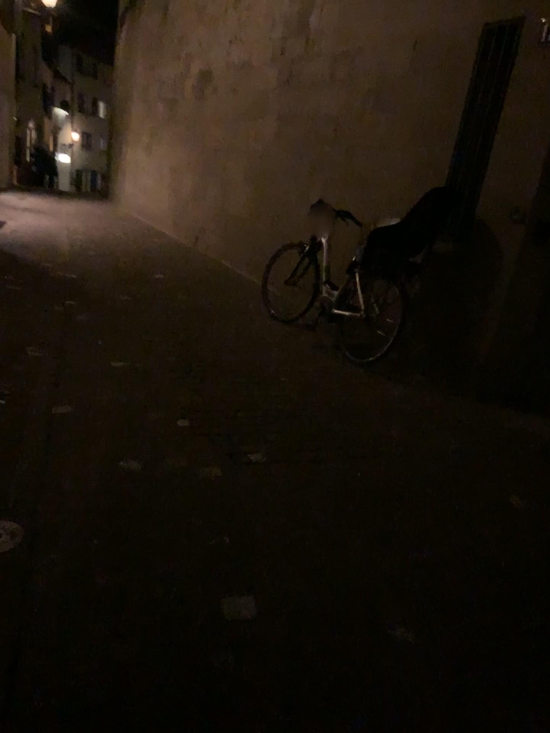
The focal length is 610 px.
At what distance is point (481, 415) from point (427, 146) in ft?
6.88

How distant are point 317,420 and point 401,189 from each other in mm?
2308

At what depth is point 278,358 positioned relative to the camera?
4.34 meters

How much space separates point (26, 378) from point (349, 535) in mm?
2140

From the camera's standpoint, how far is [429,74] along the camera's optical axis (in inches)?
174

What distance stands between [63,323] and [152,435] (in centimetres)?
192

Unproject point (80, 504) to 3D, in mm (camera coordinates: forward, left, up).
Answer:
(2375, 755, -567)

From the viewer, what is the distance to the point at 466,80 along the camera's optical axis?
423cm

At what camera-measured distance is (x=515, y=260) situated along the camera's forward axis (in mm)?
3777

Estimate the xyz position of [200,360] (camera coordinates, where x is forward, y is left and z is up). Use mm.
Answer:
(4121, 496, -16)

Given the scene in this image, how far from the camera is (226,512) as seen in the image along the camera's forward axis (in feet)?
8.02

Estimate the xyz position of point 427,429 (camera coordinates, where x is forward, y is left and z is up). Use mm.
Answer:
(3436, -861, -400)

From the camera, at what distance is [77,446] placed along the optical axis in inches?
111

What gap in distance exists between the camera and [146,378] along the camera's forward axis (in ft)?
12.2

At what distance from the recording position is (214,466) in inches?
110

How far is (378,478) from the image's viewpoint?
2.84 metres
